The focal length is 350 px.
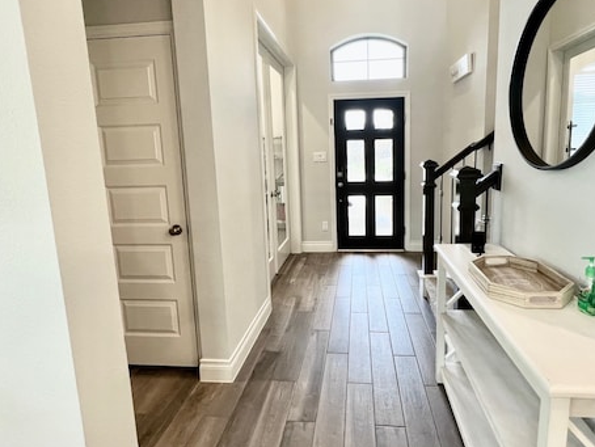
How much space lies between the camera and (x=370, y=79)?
4.12 meters

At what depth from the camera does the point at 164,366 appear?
2340mm

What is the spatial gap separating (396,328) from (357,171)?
89.3 inches

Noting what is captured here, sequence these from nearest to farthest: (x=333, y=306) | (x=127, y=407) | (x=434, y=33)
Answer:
(x=127, y=407) → (x=333, y=306) → (x=434, y=33)

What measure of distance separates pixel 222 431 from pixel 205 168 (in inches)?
51.0

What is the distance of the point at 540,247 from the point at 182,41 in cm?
192

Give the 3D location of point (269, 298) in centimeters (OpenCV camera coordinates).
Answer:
(-21, 60, 298)

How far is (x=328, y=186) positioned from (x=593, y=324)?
3.59m

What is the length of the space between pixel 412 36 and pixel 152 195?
3.49 m

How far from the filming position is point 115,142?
2057mm

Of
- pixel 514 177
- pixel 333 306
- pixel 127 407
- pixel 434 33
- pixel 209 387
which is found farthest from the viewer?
pixel 434 33

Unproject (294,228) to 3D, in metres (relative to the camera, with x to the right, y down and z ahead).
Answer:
(-0.02, 0.05, 4.59)

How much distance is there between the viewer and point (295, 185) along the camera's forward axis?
443 cm

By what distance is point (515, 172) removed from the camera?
1585mm

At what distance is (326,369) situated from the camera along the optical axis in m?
2.20

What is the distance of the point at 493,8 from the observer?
7.95ft

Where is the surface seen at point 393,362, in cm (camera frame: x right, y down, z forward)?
(61, 85, 220)

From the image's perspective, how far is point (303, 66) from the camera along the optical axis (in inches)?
165

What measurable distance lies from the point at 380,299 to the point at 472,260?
1661 millimetres

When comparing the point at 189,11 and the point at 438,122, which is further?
the point at 438,122

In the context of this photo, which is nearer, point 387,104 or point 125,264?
point 125,264

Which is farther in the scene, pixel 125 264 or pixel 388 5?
pixel 388 5

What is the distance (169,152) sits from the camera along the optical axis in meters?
2.02
